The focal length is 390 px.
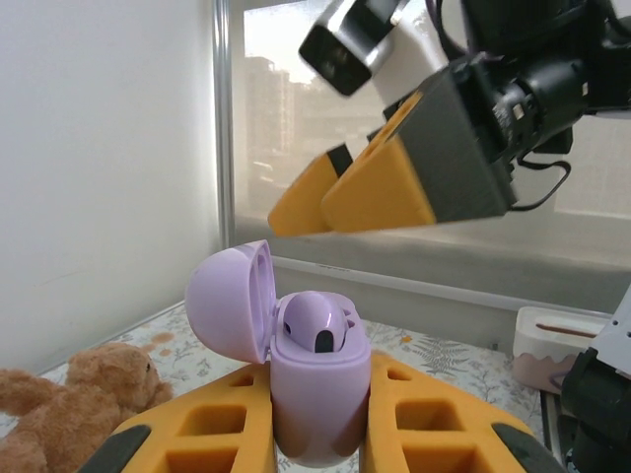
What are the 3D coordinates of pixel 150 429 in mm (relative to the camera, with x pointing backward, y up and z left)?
(-62, -31, 26)

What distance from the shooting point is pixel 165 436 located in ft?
0.197

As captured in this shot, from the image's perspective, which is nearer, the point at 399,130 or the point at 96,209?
the point at 399,130

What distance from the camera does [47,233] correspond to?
0.651m

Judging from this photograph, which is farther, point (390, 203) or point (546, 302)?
point (546, 302)

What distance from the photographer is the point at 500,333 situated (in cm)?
81.1

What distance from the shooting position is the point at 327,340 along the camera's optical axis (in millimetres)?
72

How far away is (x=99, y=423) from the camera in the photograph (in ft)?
1.405

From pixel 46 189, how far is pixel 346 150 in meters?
0.598

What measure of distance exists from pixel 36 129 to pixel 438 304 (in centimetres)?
82.4

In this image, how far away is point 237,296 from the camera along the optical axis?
0.073 m

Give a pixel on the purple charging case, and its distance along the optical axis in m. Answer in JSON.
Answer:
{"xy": [317, 400], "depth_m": 0.069}

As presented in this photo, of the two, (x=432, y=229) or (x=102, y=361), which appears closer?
(x=102, y=361)

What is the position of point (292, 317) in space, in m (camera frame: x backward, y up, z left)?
(-0.079, -0.017, 0.004)

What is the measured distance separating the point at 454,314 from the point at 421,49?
739 mm

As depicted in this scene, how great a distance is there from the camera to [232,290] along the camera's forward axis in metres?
0.074

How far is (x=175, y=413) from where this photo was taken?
0.067 metres

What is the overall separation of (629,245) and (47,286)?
103.1 centimetres
